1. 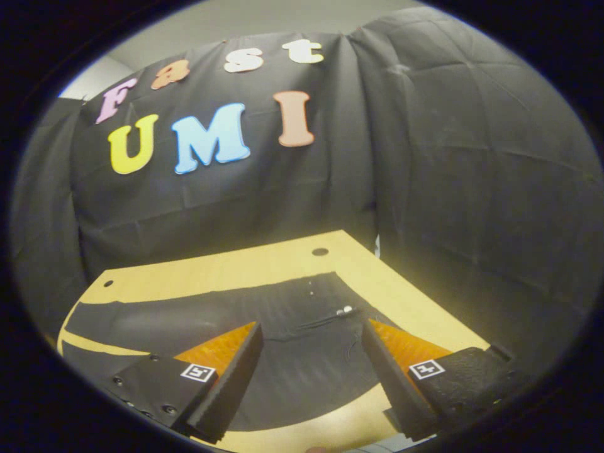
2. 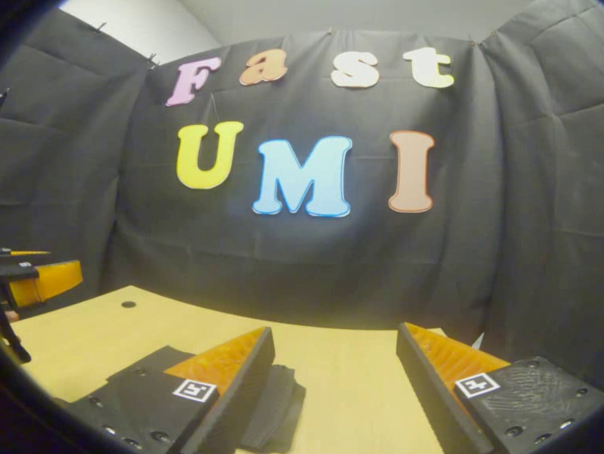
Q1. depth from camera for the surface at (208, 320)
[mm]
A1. 683 millimetres or so.

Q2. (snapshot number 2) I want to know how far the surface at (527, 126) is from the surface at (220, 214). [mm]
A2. About 1142 millimetres.

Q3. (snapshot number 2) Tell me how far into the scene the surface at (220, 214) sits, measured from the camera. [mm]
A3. Depth: 895 millimetres.

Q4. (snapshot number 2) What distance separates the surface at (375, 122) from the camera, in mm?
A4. Looks like 778 millimetres.

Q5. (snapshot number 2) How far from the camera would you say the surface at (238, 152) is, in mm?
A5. 884 millimetres.

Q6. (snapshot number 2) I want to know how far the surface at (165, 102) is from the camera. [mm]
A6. Depth: 988 millimetres.

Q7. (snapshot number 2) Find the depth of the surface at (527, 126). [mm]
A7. Around 499 millimetres.

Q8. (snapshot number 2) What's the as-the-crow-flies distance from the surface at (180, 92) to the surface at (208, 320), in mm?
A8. About 1142 millimetres apart.

